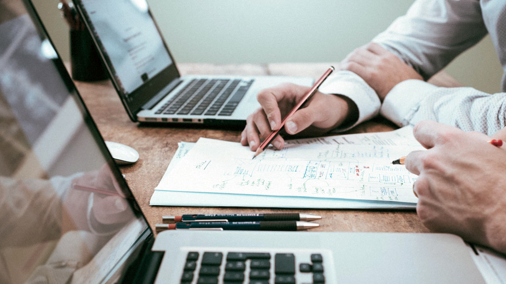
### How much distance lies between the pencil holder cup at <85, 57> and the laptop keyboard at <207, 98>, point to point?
27.4 cm

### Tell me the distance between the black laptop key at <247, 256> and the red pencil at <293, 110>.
24.5 cm

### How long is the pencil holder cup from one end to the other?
10.0 cm

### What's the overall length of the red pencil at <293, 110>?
15.6 cm

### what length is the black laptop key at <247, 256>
3.6 cm

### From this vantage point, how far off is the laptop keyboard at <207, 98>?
71.4 cm

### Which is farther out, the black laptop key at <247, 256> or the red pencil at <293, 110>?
The red pencil

